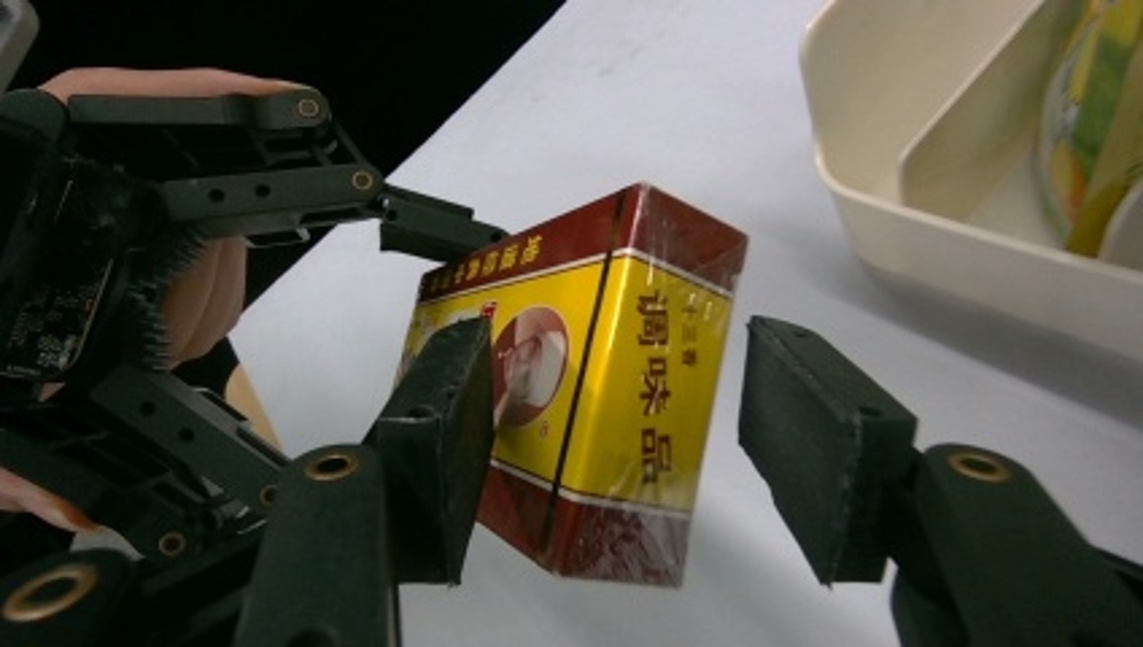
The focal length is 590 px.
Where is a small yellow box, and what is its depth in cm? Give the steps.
Position in the image: (602, 289)
Opposite edges: (525, 554), (594, 202)
Size in pixels = sqrt((594 - 525)^2 + (554 - 202)^2) = 359 px
True size: about 6.2 cm
Depth = focal length * true size / size in pixels = 590 * 6.2 / 359 = 10.2 cm
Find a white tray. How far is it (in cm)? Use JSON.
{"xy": [923, 74], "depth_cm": 22.3}
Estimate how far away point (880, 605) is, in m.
0.168
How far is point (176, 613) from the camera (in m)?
0.060
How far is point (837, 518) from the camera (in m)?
0.072
